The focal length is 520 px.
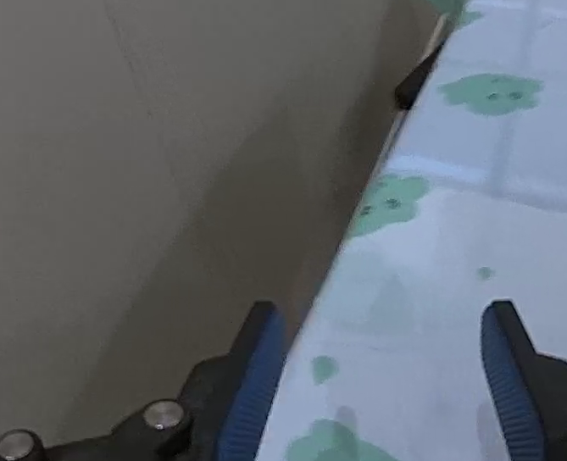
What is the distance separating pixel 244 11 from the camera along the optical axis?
22.71 inches

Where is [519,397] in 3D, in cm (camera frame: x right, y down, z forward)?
(4.1, 3.1, 8.3)

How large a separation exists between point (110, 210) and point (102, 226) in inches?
0.67

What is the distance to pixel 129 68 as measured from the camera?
441 millimetres

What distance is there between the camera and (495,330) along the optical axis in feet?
0.337

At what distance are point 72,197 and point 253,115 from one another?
0.995 feet

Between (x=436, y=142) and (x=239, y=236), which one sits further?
(x=239, y=236)

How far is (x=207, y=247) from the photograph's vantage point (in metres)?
0.622

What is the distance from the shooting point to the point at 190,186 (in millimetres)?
568

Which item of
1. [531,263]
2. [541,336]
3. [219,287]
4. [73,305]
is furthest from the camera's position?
[219,287]

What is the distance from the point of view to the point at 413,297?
228 mm

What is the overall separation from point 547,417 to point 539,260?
0.169 metres

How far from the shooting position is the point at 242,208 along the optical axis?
68.1 cm

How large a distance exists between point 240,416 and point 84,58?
382mm

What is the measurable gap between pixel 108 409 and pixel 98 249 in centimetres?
17.2

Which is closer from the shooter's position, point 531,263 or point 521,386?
point 521,386

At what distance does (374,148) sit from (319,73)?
37.6 cm

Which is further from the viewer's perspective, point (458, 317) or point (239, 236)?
point (239, 236)

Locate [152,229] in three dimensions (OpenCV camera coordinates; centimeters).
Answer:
(-13.5, 0.0, 52.2)

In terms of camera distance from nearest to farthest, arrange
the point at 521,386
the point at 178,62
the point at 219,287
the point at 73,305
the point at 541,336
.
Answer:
the point at 521,386 → the point at 541,336 → the point at 73,305 → the point at 178,62 → the point at 219,287

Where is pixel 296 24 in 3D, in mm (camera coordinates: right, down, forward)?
(12, -291, 699)

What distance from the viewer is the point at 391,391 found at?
0.665 feet

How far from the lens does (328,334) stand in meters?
0.227
